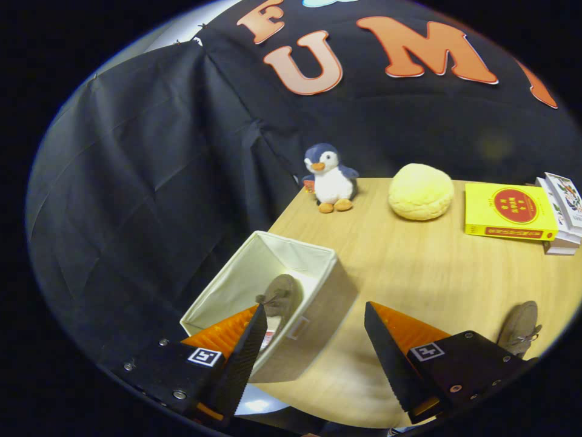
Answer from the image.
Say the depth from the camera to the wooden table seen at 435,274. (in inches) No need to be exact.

The z-distance from the camera to the wooden table seen at 435,274 is 12 inches.

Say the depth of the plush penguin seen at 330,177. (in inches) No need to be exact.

The z-distance from the camera to the plush penguin seen at 330,177 is 22 inches.

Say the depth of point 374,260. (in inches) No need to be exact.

The z-distance from the camera to point 374,260 is 16 inches.

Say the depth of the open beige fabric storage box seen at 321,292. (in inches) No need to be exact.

The z-distance from the camera to the open beige fabric storage box seen at 321,292 is 10 inches.

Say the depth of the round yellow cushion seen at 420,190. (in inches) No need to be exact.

The z-distance from the camera to the round yellow cushion seen at 420,190 is 15 inches.

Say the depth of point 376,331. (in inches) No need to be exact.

The z-distance from the camera to point 376,331 is 4 inches.

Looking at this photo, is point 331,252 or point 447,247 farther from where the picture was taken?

When point 331,252 and point 447,247 are compared by camera distance, the farther is point 447,247.

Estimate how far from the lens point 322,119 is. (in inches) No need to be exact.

Relative to the camera, point 322,119 sits at a depth of 28 inches.

